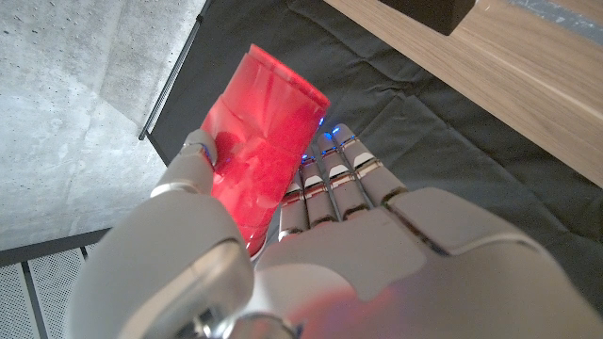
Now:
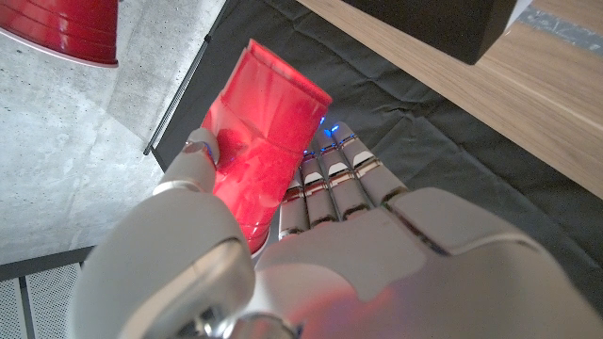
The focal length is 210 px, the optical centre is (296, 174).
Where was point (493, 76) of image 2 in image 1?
[476, 52]
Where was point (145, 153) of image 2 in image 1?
[140, 138]
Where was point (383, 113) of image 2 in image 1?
[376, 93]
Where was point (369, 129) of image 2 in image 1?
[362, 109]
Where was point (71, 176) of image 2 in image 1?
[66, 162]
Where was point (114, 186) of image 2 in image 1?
[110, 172]
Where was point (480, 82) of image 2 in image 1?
[466, 58]
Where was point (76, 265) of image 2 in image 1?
[78, 250]
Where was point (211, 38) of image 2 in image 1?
[203, 18]
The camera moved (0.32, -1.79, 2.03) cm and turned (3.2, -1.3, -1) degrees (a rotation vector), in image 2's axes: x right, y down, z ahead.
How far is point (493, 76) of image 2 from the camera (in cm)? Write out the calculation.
In image 1: (476, 52)
Lens distortion: small, but non-square pixels can throw off triangulation
Depth by eye: about 27.8 cm
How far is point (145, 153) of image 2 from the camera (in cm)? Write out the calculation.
In image 1: (140, 138)
Lens distortion: small
With the camera's turn undone = (140, 138) rotated by (-3.2, 1.3, 1) degrees = (149, 148)
Shift in y = 148 - 153 = -5 px, too small to triangulate
Depth by eye: about 89.4 cm
